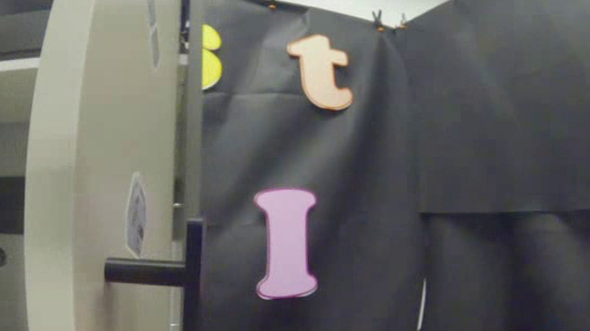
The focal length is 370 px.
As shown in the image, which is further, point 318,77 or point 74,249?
point 318,77

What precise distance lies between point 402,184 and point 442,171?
128 millimetres

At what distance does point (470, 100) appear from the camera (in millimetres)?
881

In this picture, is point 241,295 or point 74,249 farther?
point 241,295

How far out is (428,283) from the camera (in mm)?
948

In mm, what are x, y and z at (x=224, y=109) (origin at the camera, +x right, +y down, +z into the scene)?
(-179, -171, 936)

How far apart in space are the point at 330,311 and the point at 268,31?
0.92 meters

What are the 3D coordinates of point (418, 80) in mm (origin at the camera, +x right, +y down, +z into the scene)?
(397, -302, 1043)

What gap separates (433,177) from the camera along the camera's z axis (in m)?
0.97

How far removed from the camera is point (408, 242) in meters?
0.97

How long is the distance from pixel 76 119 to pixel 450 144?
982 mm

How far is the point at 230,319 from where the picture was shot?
0.82 meters

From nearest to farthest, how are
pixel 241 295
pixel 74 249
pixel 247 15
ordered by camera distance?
pixel 74 249
pixel 241 295
pixel 247 15

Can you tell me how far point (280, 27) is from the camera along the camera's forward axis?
104.7cm

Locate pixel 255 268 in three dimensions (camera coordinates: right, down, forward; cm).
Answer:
(-9.1, 29.0, 86.0)

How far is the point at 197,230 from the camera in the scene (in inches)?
4.48

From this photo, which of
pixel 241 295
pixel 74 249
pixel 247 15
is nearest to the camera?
pixel 74 249

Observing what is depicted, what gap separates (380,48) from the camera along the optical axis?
110.3 cm

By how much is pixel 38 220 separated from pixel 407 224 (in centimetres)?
99.6

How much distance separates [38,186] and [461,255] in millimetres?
980

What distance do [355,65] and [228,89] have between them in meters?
0.40

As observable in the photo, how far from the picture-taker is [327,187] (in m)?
0.94

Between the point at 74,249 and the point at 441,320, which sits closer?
the point at 74,249
